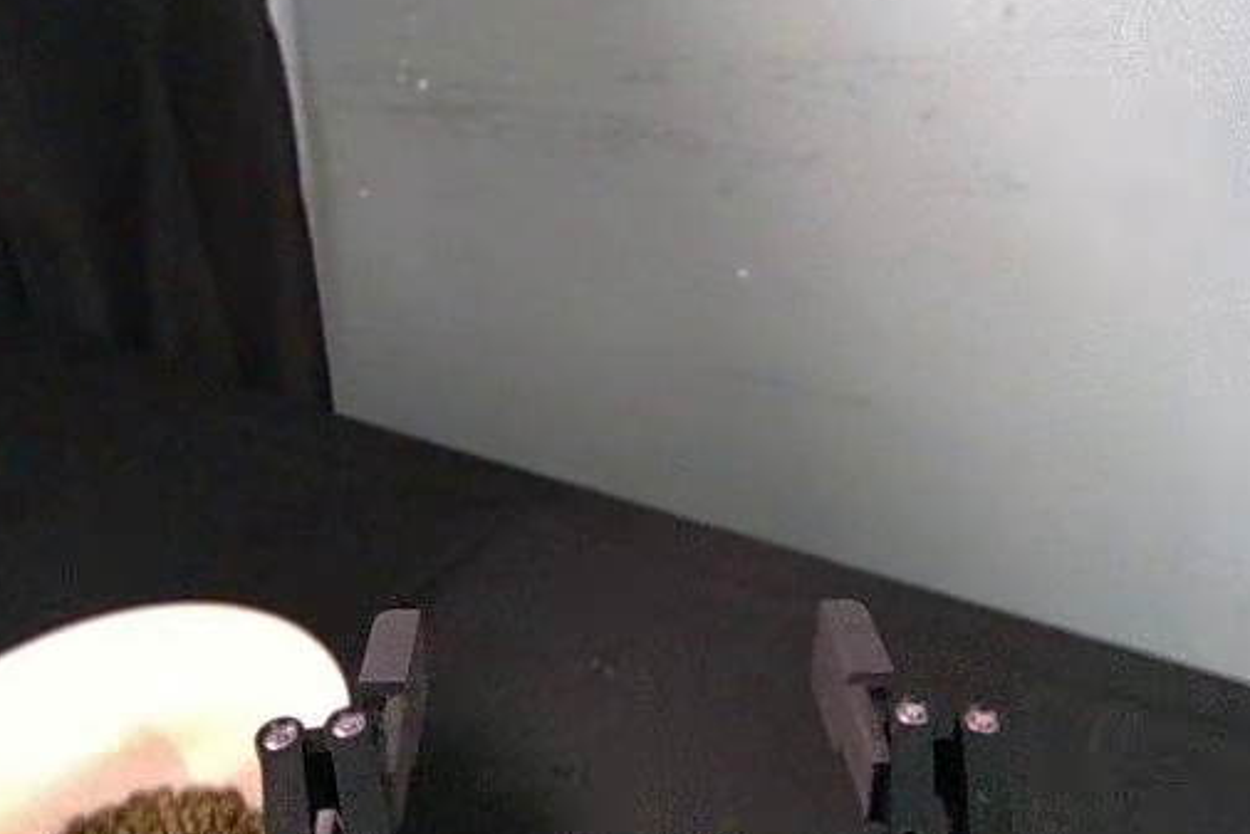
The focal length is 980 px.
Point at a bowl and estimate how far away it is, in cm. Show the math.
Position in the image: (105, 709)
Endpoints: (45, 635), (90, 810)
Span in the image = sqrt((90 - 45)^2 + (810 - 635)^2) = 181 px
Physical span ≈ 6.1 cm
Depth = focal length * physical span / span in the image = 980 * 6.1 / 181 = 33.0 cm
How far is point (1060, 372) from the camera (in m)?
0.686
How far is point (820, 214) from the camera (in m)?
0.746
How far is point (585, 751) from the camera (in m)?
0.373
